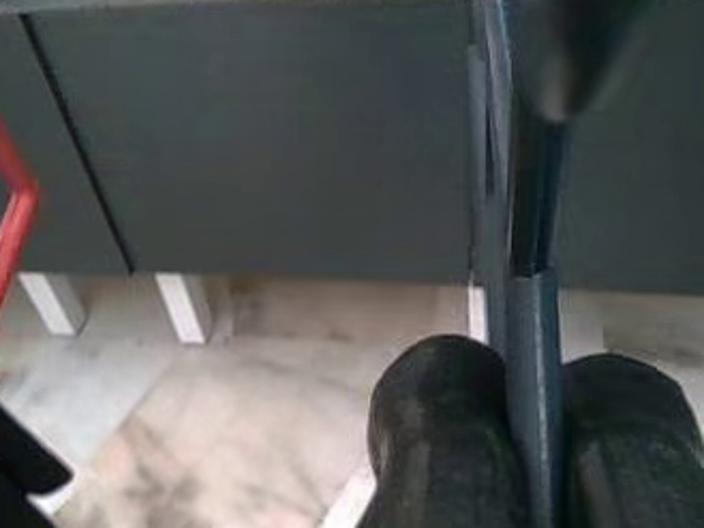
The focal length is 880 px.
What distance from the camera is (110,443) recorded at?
3.524ft

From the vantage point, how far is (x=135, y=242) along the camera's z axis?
3.106ft

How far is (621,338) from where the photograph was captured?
42.50 inches

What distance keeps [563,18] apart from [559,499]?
0.125 feet

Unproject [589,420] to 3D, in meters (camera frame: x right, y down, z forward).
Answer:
(0.021, 0.014, 0.075)

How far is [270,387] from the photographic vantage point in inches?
43.37

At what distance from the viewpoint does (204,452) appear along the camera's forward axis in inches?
40.99

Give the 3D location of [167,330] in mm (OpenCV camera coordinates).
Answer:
(-243, 91, 1205)

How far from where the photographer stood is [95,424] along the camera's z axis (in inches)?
43.25

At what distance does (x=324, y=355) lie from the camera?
112.9 cm

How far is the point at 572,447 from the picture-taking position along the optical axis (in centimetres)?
7.4

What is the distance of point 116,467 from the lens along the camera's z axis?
41.13 inches

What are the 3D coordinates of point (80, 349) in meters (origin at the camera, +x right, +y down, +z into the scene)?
(-0.356, 0.116, 1.204)

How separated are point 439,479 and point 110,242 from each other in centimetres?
92.0
